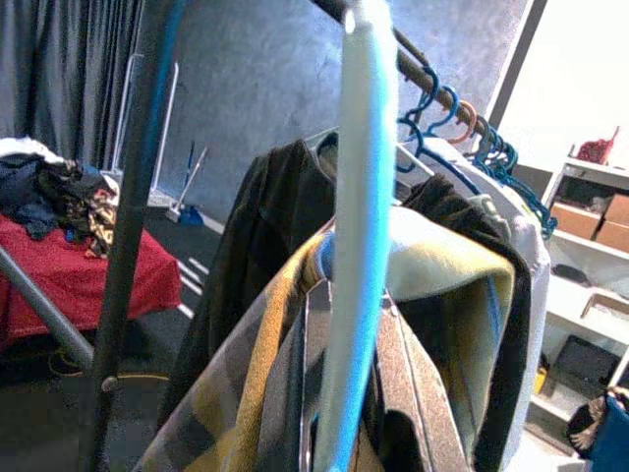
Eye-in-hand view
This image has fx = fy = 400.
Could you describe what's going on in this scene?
Several garments hang from a rail in a room with a grey wall and a dark curtain. To the left, a heap of clothes sits on a surface covered in red cloth. White shelves holding boxes and other items stand on the right.
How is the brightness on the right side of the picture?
Very bright, partly washed out
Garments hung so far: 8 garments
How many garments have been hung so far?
So far, 8 garments have been hung.
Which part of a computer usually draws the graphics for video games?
The graphics card, or GPU
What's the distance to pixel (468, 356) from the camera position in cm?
12.8 centimetres
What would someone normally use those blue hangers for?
They are used to hang up clothes.
